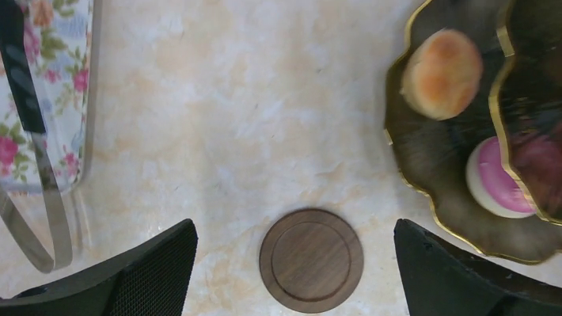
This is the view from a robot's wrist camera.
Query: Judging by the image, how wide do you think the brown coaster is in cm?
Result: 9.0
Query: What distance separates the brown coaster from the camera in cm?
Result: 29.6
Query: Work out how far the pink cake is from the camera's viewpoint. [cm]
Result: 26.5
